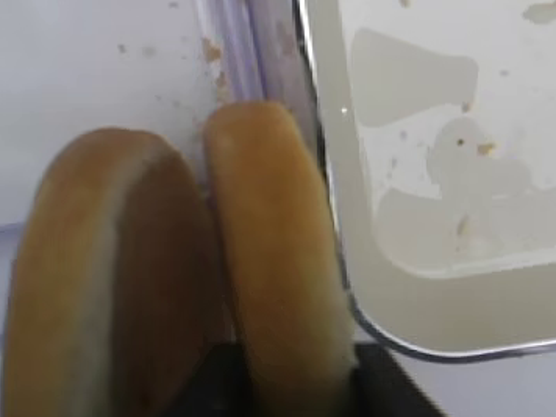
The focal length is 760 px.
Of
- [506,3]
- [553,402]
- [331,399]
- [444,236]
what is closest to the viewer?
[331,399]

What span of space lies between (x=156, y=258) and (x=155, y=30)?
0.218 feet

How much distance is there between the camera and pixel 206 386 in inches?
3.94

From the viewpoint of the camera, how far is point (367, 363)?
0.351 ft

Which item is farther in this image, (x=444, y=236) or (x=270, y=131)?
(x=444, y=236)

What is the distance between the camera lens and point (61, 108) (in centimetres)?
18.7

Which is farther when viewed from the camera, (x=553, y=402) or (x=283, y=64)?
(x=553, y=402)

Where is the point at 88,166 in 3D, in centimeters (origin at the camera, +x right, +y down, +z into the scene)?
(-3.1, -0.7, 12.5)

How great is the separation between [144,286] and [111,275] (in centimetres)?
1.6

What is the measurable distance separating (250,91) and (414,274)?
65 millimetres

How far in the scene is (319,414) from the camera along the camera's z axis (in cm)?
10.2

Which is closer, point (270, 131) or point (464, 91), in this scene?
point (270, 131)

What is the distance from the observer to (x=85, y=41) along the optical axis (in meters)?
0.18

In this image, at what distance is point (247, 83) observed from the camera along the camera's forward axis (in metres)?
0.18

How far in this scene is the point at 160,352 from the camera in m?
0.14

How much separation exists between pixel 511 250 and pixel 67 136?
117 millimetres

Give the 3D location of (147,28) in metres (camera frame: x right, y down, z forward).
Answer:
(-0.030, -0.042, 0.180)

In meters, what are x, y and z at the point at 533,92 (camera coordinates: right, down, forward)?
(0.062, -0.028, 0.185)

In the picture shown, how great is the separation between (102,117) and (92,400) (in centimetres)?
9.5

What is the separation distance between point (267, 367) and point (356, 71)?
0.10m

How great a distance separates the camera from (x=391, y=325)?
18.5cm

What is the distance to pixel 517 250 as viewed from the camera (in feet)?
0.66

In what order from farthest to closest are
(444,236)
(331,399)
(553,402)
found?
1. (553,402)
2. (444,236)
3. (331,399)
